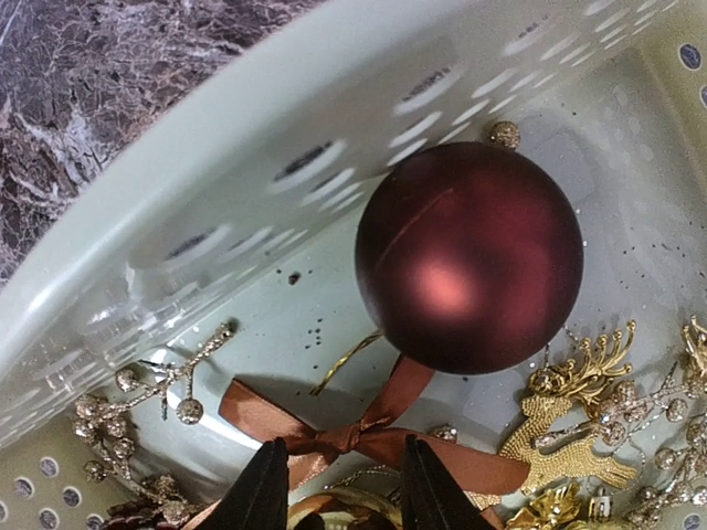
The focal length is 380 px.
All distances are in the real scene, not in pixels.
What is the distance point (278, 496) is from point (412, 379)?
5.0cm

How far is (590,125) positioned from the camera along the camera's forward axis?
0.322 ft

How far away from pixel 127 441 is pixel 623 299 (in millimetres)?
189

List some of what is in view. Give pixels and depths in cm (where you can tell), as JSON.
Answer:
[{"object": "basket", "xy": [221, 166]}, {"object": "dark red ball", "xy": [470, 256]}, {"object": "gold reindeer", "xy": [544, 462], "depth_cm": 10.8}, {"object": "beaded sprig", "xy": [155, 387], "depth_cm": 11.7}, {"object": "brown ribbon bow", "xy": [343, 440], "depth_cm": 10.6}]

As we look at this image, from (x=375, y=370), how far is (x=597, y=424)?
85 mm

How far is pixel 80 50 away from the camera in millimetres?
104

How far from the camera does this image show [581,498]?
0.369 ft

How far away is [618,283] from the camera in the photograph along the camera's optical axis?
0.339 ft

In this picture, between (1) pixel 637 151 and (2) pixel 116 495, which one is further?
(2) pixel 116 495

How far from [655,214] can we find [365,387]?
11.6 centimetres

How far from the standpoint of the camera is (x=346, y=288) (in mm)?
109

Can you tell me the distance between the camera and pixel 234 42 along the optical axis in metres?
0.102

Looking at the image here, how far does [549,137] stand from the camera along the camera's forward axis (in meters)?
0.100

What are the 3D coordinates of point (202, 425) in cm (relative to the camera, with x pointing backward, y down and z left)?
(-11.7, 5.5, 4.8)

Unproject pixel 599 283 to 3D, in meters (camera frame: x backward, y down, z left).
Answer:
(-0.104, 0.006, -0.083)

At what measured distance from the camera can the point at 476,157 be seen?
0.069 meters
